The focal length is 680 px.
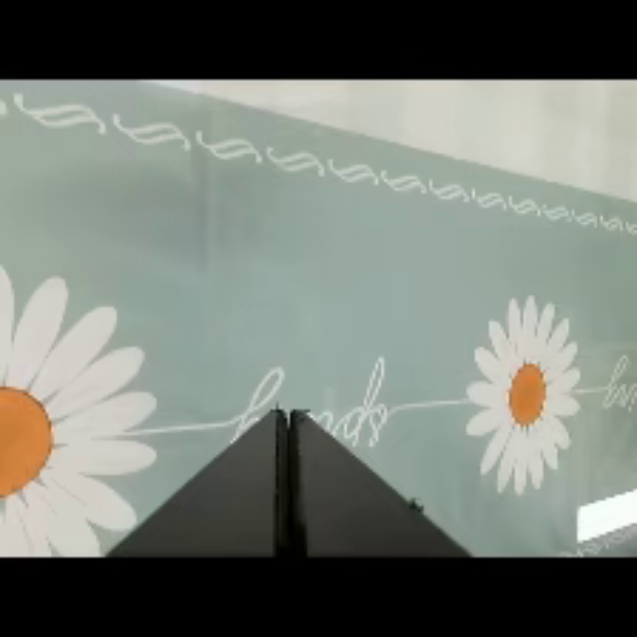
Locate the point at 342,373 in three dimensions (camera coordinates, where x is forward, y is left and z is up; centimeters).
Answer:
(32.8, -2.2, -2.1)

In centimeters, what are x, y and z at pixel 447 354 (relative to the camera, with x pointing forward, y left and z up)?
(37.6, -8.3, -1.3)

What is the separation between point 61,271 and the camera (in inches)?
9.58

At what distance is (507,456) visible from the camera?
0.414m

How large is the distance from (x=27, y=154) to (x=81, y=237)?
3.3 centimetres

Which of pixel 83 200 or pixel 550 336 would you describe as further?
pixel 550 336

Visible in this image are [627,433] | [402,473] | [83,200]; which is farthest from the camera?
[627,433]

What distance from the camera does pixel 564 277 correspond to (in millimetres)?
445

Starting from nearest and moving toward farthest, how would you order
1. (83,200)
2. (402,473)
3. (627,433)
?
(83,200)
(402,473)
(627,433)

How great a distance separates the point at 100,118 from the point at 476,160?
219mm

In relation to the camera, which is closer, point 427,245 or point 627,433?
point 427,245

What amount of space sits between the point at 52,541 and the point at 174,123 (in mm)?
164

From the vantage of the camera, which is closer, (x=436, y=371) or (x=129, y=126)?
(x=129, y=126)

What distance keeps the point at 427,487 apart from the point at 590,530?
181mm

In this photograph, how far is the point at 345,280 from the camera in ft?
1.074

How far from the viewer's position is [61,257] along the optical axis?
243 millimetres

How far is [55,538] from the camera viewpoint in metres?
0.246

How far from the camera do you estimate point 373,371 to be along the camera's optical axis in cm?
34.1

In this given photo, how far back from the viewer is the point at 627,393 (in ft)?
1.651

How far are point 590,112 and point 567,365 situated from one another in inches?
6.67

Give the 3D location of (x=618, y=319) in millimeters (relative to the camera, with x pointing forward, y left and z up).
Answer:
(491, -231, 7)

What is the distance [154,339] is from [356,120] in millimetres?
147

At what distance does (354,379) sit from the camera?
333mm
